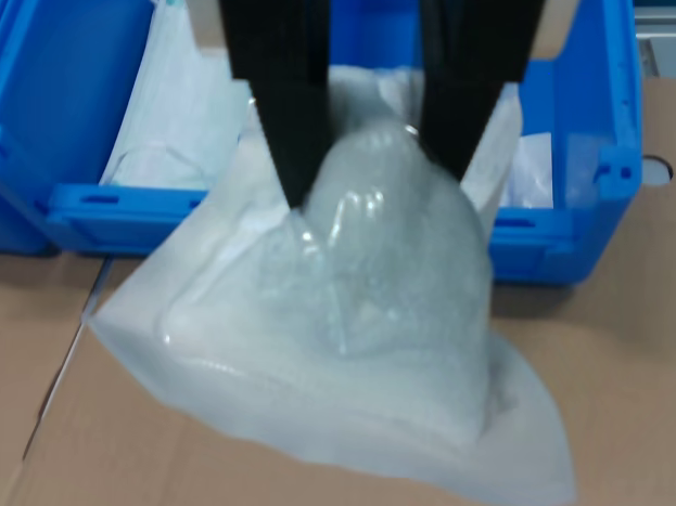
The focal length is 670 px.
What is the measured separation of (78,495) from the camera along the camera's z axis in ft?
1.09

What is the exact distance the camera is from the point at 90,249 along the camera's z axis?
1.311 ft

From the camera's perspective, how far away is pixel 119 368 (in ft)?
1.22

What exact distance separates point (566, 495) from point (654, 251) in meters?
0.15

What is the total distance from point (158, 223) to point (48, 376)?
4.17 inches

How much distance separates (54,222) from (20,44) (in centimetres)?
9.3

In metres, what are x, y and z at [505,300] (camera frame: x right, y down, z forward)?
(0.093, 0.027, 0.373)

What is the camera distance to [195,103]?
435 millimetres

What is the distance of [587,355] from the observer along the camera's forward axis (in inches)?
13.74

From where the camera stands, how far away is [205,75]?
0.45 m

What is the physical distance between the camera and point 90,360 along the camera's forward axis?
37.6 cm

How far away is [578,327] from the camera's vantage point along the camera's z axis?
35.9cm

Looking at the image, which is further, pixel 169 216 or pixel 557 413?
pixel 169 216

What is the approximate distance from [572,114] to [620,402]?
15.3 centimetres

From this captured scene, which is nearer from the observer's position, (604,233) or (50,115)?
(604,233)

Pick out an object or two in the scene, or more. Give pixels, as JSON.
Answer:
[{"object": "small translucent-white plastic cotton packet", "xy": [351, 316]}]

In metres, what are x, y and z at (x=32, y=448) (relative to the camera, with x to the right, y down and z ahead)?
(-0.157, 0.100, 0.349)

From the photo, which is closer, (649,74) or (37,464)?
(37,464)
